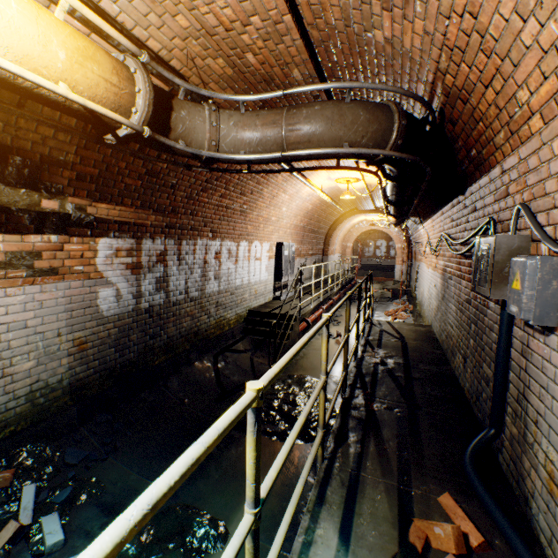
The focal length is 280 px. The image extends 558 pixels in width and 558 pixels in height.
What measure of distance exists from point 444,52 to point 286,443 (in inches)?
113

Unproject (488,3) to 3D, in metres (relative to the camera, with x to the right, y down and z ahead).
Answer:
(1.12, -1.46, 1.50)

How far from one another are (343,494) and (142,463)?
2565 millimetres

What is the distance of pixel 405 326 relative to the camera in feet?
21.6

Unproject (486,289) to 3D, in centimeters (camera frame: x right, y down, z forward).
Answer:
(157, 8, 214)

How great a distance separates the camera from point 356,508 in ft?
6.39

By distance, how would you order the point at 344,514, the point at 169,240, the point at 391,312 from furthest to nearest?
1. the point at 391,312
2. the point at 169,240
3. the point at 344,514

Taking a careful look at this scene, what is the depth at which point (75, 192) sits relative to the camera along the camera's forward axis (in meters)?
3.30

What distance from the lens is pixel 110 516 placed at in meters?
2.74

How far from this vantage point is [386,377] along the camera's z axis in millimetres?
3936

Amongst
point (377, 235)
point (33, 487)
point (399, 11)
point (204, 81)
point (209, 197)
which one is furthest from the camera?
point (377, 235)

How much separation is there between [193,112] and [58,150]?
1.69m

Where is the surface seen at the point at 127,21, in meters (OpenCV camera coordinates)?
(-1.33, -2.25, 2.47)

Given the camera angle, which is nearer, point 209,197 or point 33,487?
point 33,487

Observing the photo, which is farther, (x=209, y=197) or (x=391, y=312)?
(x=391, y=312)

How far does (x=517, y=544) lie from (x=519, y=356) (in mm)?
1151

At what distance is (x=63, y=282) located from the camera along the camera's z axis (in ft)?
11.0

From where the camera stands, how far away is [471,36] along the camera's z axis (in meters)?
1.76

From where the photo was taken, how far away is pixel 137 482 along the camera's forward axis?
313cm

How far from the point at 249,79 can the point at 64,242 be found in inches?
115

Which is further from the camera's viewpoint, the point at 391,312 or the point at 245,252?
the point at 391,312

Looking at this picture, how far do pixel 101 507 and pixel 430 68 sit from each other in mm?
5075

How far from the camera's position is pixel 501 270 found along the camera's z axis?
2034 millimetres
